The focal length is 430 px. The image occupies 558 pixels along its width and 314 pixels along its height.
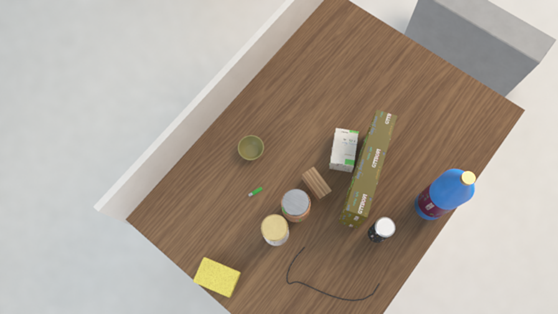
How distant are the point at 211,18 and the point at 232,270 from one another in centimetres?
160.2

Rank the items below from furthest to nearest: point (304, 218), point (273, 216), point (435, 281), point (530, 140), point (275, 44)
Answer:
point (530, 140) → point (435, 281) → point (275, 44) → point (304, 218) → point (273, 216)

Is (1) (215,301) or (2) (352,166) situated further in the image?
(1) (215,301)

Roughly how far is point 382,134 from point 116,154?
4.834 ft

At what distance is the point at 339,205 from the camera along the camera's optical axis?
1.294 metres

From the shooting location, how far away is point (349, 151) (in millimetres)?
1281

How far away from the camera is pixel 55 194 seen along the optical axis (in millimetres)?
2096

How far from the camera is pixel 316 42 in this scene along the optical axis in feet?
4.823

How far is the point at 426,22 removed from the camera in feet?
6.706

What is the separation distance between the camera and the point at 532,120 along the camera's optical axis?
6.933ft

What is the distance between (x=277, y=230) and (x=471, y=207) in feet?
3.996

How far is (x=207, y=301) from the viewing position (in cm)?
191.3

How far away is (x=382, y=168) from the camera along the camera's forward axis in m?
1.324

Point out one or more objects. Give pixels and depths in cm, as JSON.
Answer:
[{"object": "box", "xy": [344, 150], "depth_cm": 128.3}, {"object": "bottle", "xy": [445, 194], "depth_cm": 104.8}, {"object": "block", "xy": [316, 184], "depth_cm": 126.9}]

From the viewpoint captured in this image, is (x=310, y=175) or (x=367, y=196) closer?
(x=367, y=196)

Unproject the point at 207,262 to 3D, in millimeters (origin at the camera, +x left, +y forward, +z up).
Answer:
(204, 1225, -300)

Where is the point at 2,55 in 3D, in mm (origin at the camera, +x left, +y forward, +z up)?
(1506, 2353, 552)

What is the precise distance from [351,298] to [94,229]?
4.445ft
